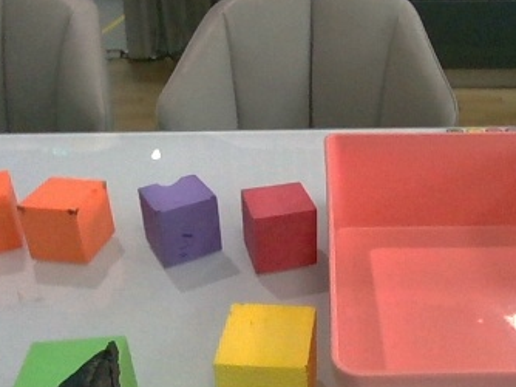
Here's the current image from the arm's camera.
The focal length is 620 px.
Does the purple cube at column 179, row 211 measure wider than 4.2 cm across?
yes

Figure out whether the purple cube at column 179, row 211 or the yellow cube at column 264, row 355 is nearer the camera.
the yellow cube

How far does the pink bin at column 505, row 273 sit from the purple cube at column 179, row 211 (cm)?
30.7 cm

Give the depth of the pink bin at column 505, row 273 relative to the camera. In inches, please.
22.4 in

